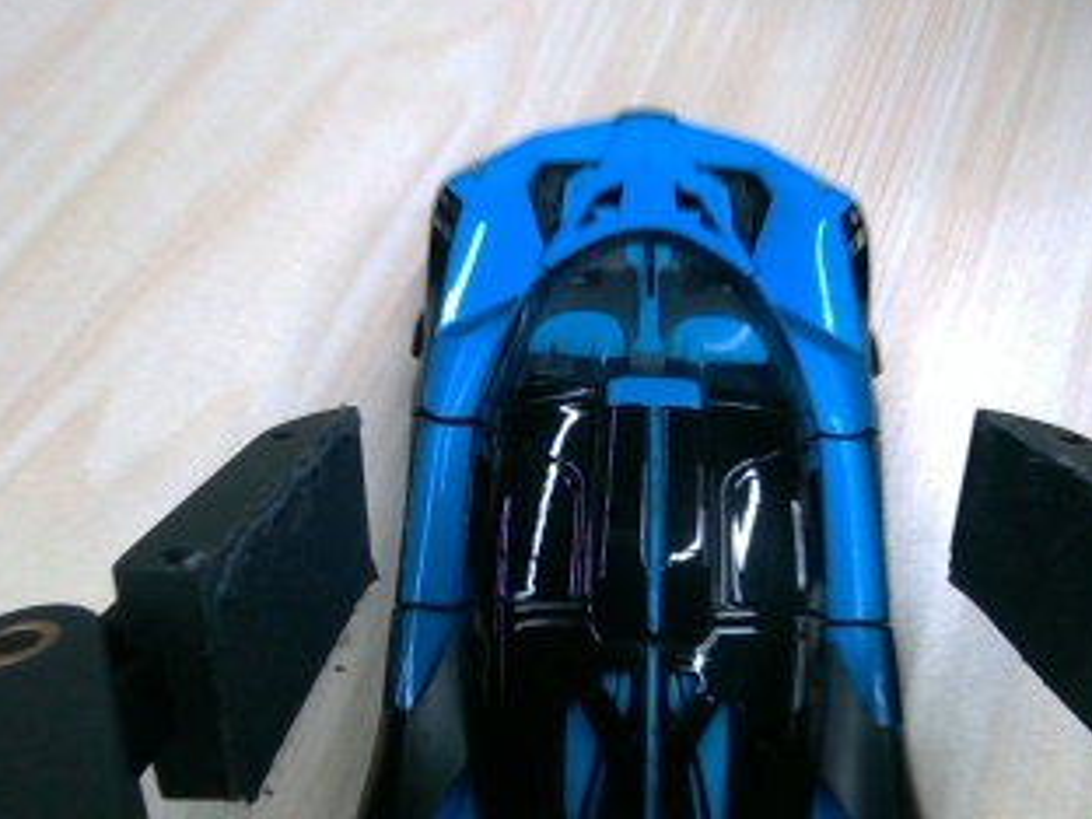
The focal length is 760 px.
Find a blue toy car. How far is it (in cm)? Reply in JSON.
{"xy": [642, 652], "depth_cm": 8.3}
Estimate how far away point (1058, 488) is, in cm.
7.8
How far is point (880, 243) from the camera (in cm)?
14.2
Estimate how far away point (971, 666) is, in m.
0.114
